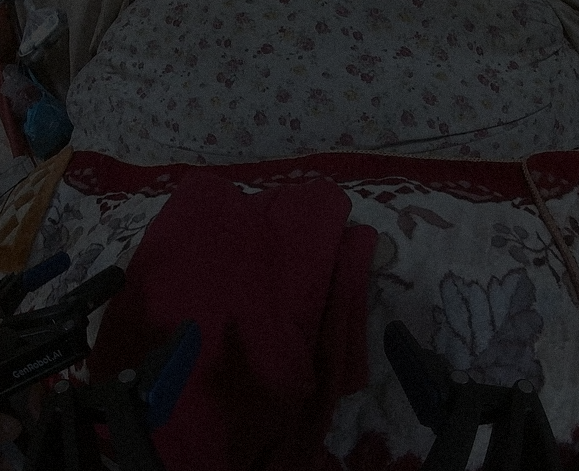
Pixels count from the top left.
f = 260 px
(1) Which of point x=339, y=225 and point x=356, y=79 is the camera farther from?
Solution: point x=356, y=79
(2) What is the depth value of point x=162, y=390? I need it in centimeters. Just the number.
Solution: 6.6
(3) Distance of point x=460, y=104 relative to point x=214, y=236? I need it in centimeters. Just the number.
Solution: 45.8
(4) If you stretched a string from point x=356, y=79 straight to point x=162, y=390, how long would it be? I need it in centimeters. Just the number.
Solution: 48.1
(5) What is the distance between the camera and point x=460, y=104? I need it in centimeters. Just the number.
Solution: 34.1
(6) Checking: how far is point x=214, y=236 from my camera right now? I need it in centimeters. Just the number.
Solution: 18.6
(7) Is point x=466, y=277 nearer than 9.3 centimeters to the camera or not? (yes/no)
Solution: no
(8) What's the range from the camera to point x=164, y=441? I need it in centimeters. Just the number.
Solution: 9.2
